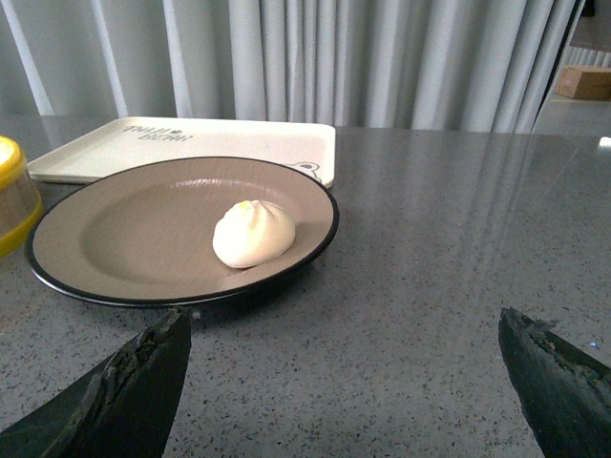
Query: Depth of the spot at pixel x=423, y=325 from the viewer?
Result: Roughly 0.258 m.
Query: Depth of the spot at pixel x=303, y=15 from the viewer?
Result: Roughly 0.607 m.
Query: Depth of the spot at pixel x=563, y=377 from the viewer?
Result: Roughly 0.077 m.
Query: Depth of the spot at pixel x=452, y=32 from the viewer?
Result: Roughly 0.609 m.
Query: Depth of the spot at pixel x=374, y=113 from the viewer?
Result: Roughly 0.706 m.
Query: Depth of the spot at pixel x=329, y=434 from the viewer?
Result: Roughly 0.190 m.
